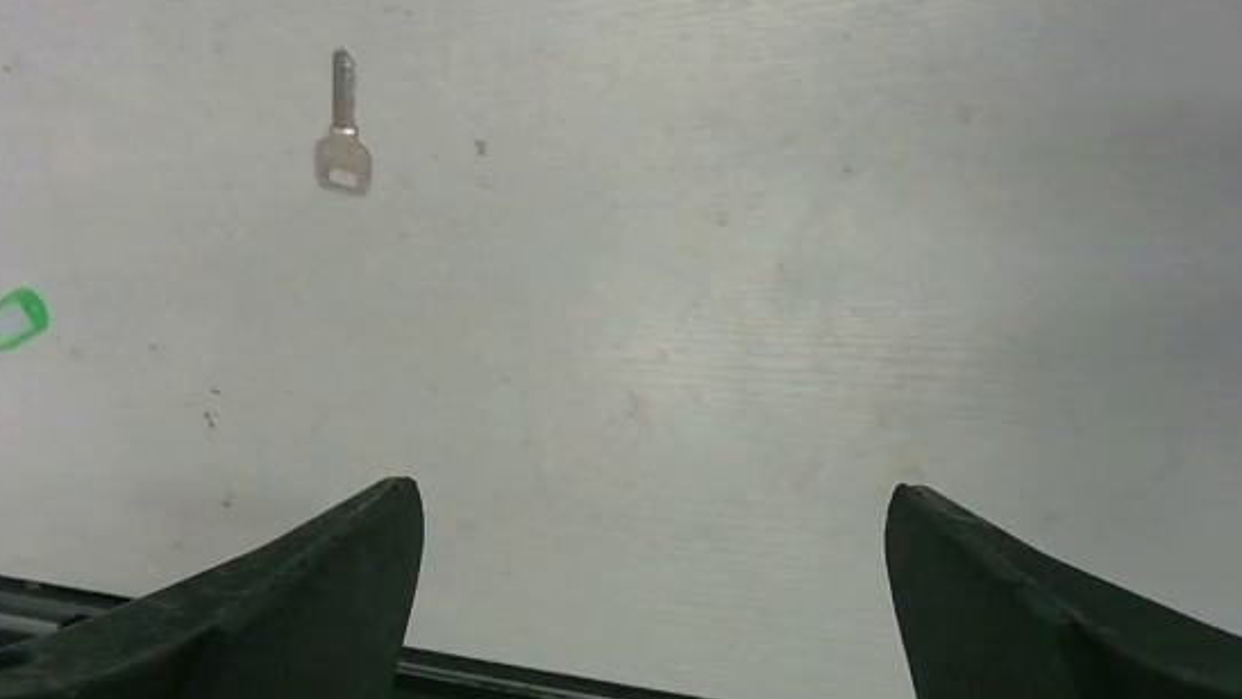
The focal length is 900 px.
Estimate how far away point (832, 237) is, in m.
0.29
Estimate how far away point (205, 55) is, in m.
0.35
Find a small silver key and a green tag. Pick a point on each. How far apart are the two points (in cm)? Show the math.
Small silver key: pixel (343, 162), depth ~ 34.4 cm
Green tag: pixel (10, 321), depth ~ 44.6 cm
Gap across the image ~ 21.4 cm
Depth gap = 44.6 - 34.4 = 10.2 cm
Total distance = sqrt(gap across the image**2 + depth gap**2) = sqrt(21.4**2 + 10.2**2) = 23.7 cm
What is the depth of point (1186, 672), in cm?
7.1
